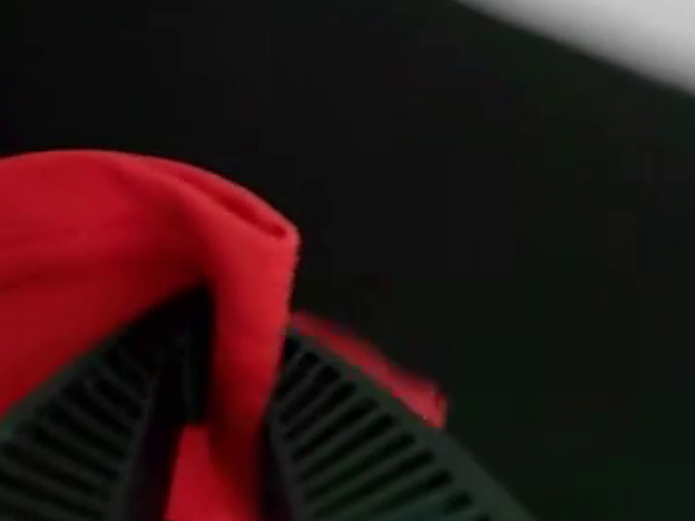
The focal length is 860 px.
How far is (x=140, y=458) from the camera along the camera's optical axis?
0.101 metres

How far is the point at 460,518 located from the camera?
0.091 m

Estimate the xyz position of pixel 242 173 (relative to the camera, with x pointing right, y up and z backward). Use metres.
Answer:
(-0.030, 0.024, -0.240)

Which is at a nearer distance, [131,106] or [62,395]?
[62,395]

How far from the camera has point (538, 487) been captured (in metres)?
0.228

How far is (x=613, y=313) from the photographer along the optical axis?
25.3 cm

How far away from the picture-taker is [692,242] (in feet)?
0.880

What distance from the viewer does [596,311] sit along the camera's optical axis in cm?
25.2

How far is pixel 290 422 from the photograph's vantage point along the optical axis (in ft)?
0.357

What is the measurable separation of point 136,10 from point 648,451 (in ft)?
0.621

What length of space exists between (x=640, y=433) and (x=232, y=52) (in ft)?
0.512

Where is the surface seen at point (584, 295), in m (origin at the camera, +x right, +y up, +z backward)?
(0.068, -0.010, -0.253)

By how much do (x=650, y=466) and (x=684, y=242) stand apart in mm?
70

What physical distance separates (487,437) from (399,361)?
2.9 cm

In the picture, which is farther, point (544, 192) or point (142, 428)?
point (544, 192)

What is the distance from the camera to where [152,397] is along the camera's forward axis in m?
0.110

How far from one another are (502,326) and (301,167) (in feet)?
0.234

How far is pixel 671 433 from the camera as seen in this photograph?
0.243 m

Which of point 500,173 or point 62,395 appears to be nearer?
point 62,395

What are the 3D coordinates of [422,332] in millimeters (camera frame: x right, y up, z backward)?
(20, -19, -236)

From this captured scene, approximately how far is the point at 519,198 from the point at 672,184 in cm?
5.2
